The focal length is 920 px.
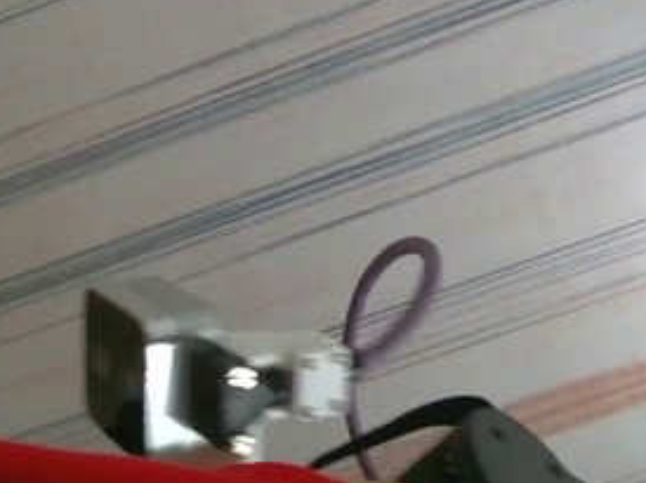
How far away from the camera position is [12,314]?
0.678 meters

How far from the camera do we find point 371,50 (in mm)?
620

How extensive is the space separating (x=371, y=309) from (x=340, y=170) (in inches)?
4.19

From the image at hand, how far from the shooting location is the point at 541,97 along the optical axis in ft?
2.062

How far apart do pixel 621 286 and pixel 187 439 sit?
49.5 centimetres

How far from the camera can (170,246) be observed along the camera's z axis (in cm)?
66.2

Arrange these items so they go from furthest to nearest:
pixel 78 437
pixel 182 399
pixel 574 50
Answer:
1. pixel 78 437
2. pixel 574 50
3. pixel 182 399

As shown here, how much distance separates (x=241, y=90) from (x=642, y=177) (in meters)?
0.288

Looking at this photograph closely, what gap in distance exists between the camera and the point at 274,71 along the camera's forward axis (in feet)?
2.051

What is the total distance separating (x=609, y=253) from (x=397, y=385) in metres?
0.183

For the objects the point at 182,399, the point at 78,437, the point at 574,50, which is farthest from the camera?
the point at 78,437

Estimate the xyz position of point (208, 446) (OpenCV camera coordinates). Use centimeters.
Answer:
(-3.0, 5.4, 24.6)

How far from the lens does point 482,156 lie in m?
0.641

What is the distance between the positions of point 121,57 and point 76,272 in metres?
0.159

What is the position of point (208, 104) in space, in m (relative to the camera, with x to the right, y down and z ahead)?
(-0.078, -0.095, 0.632)

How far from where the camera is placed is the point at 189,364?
0.241 m

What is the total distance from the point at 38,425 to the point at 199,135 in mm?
256

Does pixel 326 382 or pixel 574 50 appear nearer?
pixel 326 382

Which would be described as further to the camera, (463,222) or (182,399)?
(463,222)

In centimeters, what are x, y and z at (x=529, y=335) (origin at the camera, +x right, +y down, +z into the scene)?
(15.3, 6.9, 68.0)

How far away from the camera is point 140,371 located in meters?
0.241

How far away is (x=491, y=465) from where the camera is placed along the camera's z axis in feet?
0.903

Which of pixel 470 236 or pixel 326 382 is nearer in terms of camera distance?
pixel 326 382
